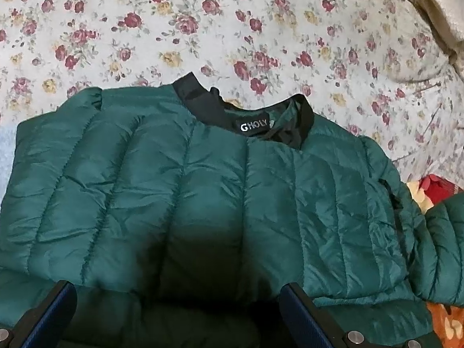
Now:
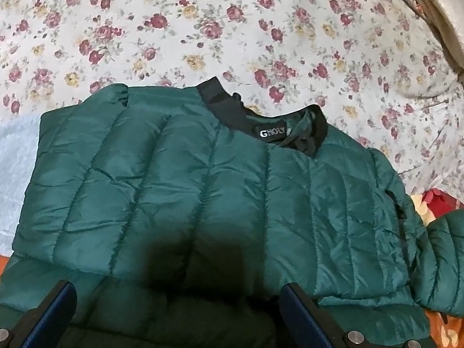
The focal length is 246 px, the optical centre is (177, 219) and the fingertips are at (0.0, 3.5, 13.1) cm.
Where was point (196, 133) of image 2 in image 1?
[169, 132]
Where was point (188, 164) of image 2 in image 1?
[161, 165]
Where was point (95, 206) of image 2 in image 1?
[66, 215]
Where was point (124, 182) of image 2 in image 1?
[95, 189]
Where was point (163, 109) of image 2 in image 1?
[137, 110]
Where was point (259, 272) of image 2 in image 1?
[237, 277]
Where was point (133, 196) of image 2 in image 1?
[104, 202]
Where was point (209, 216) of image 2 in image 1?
[182, 219]
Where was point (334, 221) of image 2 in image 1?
[323, 216]
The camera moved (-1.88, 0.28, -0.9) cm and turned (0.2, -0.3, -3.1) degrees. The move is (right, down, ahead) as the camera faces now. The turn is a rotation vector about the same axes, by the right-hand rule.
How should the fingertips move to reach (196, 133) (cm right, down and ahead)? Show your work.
Match in image 1: (169, 132)
Lens distortion: small
With the camera's turn undone = (169, 132) rotated by (-0.2, 0.3, 3.1) degrees = (175, 133)
Parallax in x = 175 − 196 = -21 px
Pixels from centre = 175 − 177 = -2 px
Depth = (focal length × move right − pixels from centre × move ahead) / parallax = (246 × (-1.88) − (-2) × (-0.9)) / (-21) = (-462.48 − 1.8) / (-21) = -464.28 / (-21) = 22.1 cm
Right of the camera ≈ 1.8 cm
Down from the camera ≈ -8.0 cm
Offset = (right, down, depth) − fingertips = (1.8, -8.0, 22.1) − (0.0, 3.5, 13.1) = (1.8, -11.5, 9.0) cm
Between the fingers? no
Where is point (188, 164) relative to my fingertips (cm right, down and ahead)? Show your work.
Match in image 1: (161, 165)
Lens distortion: small
With the camera's turn undone = (161, 165) rotated by (-0.2, 0.3, 3.1) degrees = (165, 165)
Parallax in x = 165 − 188 = -23 px
Pixels from centre = 165 − 177 = -12 px
Depth = (focal length × move right − pixels from centre × move ahead) / parallax = (246 × (-1.88) − (-12) × (-0.9)) / (-23) = (-462.48 − 10.8) / (-23) = -473.28 / (-23) = 20.6 cm
Right of the camera = (x − centre x) × depth / focal length = (188 − 177) × 20.6 / 246 = 0.9 cm
Down from the camera = (y − centre y) × depth / focal length = (164 − 219) × 20.6 / 246 = -4.6 cm
Offset = (right, down, depth) − fingertips = (0.9, -4.6, 20.6) − (0.0, 3.5, 13.1) = (0.9, -8.1, 7.5) cm
Between the fingers? no
